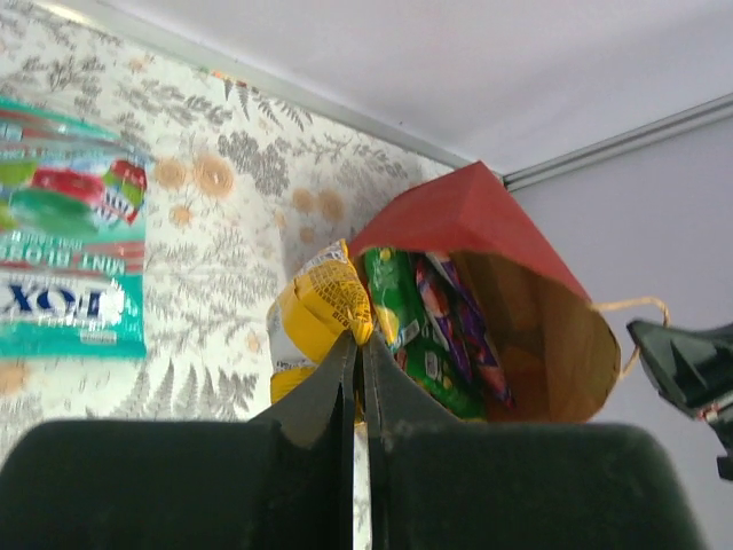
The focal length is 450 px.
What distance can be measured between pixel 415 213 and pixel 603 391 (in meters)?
0.249

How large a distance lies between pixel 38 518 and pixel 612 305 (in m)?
0.887

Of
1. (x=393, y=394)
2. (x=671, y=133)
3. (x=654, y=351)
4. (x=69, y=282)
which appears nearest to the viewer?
(x=393, y=394)

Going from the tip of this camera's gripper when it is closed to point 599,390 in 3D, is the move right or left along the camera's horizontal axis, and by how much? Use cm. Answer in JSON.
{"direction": "right", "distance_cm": 21.8}

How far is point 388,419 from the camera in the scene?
7.5 cm

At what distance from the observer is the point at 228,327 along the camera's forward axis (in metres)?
0.403

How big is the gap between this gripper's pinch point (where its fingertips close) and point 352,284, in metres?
0.018

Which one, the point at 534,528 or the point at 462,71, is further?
the point at 462,71

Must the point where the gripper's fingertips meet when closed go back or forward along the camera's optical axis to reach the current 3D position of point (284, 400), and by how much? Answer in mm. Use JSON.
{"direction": "back", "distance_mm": 62}

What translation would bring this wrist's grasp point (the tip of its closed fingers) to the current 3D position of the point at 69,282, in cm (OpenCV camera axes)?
(-20.1, -1.8, 15.1)

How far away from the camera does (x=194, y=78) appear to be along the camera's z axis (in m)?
0.424

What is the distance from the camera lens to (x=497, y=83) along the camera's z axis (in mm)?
574

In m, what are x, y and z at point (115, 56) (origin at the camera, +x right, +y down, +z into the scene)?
(-0.216, -0.191, 0.374)

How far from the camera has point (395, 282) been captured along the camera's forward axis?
515mm

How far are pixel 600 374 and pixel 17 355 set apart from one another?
46.2cm

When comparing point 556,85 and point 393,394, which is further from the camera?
point 556,85

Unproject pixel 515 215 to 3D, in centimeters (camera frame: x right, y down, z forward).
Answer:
(15.7, -7.1, 47.7)

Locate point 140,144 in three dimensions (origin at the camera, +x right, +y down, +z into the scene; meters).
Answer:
(-0.195, -0.116, 0.376)

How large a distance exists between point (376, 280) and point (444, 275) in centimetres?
8.7

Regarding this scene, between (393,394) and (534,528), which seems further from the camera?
(393,394)

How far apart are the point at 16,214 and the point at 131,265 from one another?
75 millimetres

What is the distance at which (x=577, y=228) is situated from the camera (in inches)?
32.91

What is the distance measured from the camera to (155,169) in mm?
381

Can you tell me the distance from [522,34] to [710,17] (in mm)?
209

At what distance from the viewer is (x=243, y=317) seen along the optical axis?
0.415 metres

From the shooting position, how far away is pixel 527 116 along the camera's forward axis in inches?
26.46

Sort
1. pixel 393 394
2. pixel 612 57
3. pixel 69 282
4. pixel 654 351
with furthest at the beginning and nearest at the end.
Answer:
pixel 612 57, pixel 654 351, pixel 69 282, pixel 393 394
